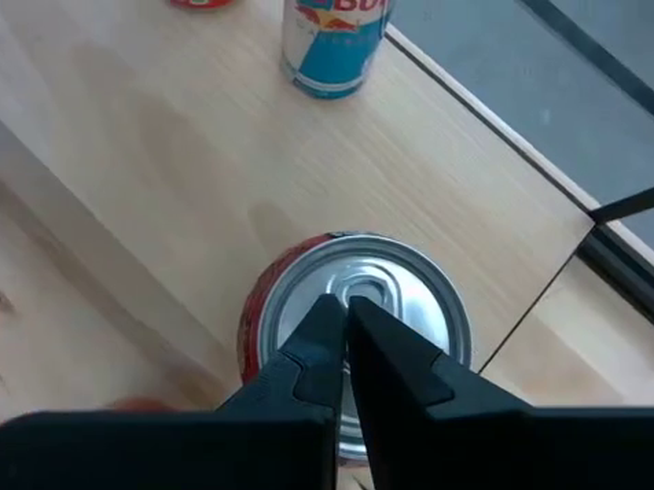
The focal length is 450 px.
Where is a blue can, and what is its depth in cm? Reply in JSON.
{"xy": [333, 28], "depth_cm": 19.8}
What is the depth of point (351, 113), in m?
0.26
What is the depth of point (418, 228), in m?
0.25
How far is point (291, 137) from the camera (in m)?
0.25
